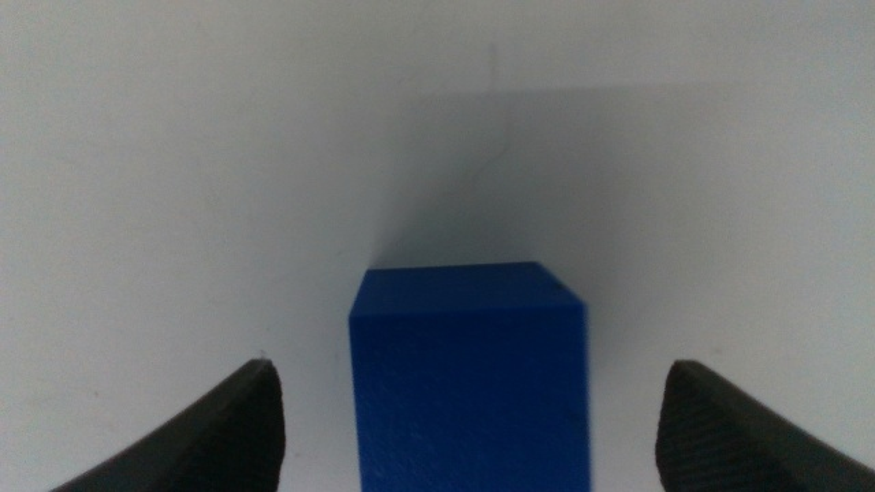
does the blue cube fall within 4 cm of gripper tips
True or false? True
